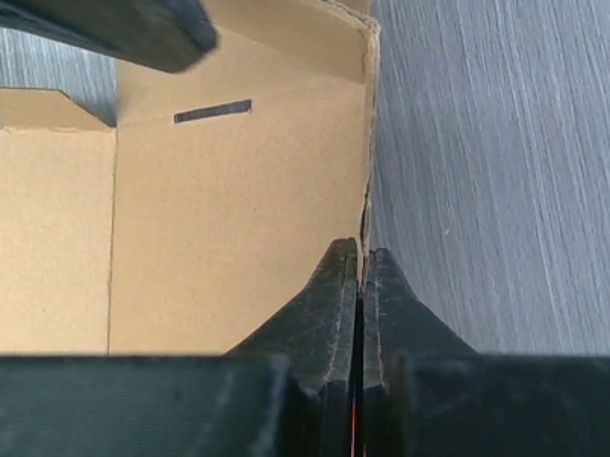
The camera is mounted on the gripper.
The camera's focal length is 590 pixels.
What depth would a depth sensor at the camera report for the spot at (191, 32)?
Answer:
10 centimetres
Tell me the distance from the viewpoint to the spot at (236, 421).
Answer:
3 centimetres
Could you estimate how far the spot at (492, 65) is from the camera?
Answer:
32 centimetres
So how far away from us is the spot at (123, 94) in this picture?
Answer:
31 centimetres
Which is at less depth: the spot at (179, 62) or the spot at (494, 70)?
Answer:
the spot at (179, 62)
